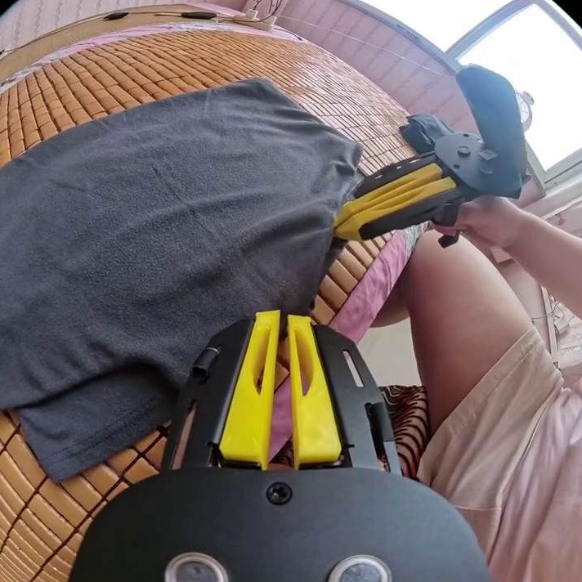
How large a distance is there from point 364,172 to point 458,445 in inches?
16.11

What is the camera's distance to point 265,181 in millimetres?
238

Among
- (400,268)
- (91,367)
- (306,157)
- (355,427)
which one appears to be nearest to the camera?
(355,427)

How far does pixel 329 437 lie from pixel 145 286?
0.515ft

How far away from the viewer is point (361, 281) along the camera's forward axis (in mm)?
267

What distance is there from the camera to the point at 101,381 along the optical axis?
116 millimetres

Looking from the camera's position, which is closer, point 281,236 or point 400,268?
point 281,236

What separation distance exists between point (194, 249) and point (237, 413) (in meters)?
0.15

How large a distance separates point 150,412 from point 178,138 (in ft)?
0.89

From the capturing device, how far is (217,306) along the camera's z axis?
0.17m

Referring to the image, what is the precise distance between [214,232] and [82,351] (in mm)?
140

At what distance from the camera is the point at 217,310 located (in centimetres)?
16.8

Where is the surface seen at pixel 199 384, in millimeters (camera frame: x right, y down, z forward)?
(-34, 34, 76)

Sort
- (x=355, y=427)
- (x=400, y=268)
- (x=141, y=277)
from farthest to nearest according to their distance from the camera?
(x=400, y=268), (x=141, y=277), (x=355, y=427)

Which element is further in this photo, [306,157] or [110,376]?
[306,157]

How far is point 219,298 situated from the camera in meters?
0.17

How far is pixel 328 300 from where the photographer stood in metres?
0.23

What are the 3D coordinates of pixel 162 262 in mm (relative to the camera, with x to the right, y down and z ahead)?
(-99, -23, 162)

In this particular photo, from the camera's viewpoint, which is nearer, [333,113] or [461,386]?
[461,386]

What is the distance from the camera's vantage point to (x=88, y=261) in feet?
0.45

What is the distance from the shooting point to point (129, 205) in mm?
165

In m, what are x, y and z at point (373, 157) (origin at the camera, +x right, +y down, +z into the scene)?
(0.161, -0.267, 0.401)

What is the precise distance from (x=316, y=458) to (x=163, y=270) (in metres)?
0.16
